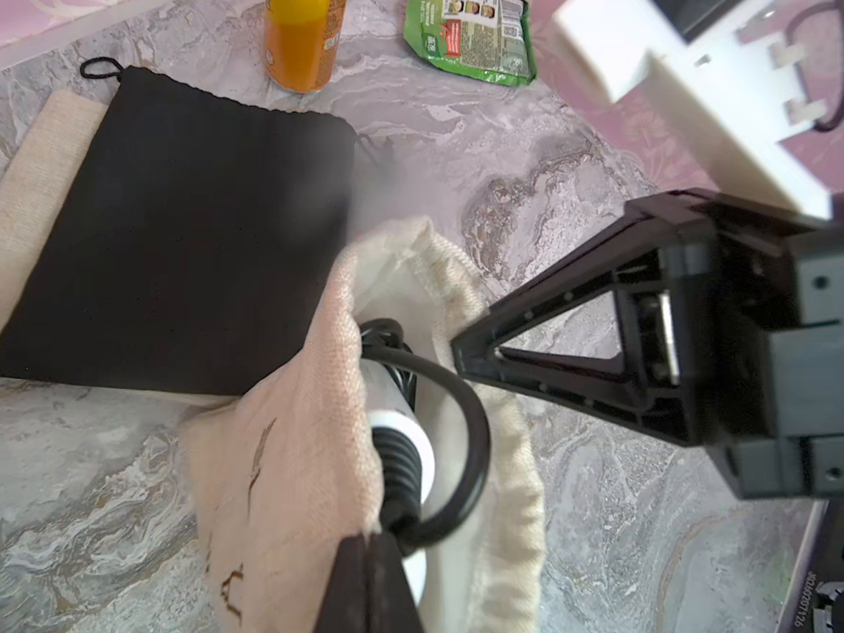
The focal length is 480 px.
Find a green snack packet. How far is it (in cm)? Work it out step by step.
Location: (462, 26)
Endpoints: (405, 16), (531, 47)
Apparent span = √((531 - 405)² + (47 - 16)²) = 130 px
Real span ≈ 14.2 cm
Depth = focal length · real span / apparent span = 480 · 14.2 / 130 = 52.4 cm
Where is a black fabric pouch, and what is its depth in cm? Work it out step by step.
Location: (170, 296)
Endpoints: (127, 387), (245, 105)
Apparent span = √((245 - 127)² + (387 - 105)²) = 306 px
Real span ≈ 23.1 cm
Depth = focal length · real span / apparent span = 480 · 23.1 / 306 = 36.2 cm
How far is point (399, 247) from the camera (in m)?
0.176
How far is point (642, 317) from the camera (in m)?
0.155
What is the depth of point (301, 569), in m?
0.102
